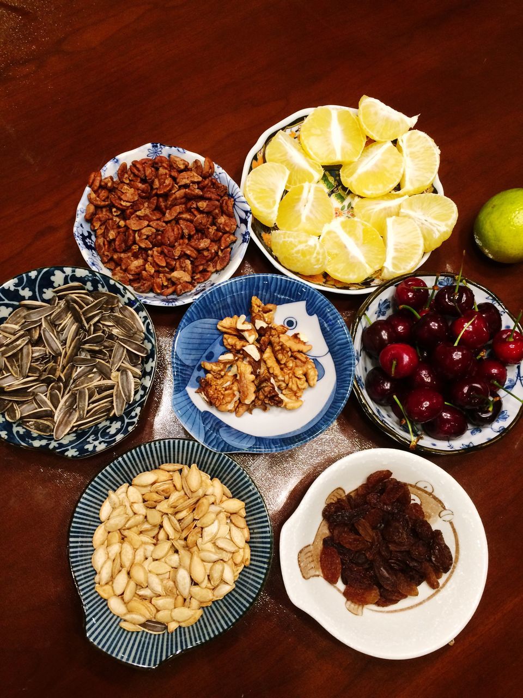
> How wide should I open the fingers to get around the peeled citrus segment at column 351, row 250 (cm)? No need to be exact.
4cm.
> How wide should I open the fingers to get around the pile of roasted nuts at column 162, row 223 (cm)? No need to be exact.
10cm.
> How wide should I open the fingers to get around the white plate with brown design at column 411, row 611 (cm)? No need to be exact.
13cm.
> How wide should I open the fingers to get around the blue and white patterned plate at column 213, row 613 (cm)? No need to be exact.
14cm.
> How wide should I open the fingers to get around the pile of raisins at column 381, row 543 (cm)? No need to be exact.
8cm.
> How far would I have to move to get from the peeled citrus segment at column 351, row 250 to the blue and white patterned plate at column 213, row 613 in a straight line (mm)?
244mm.
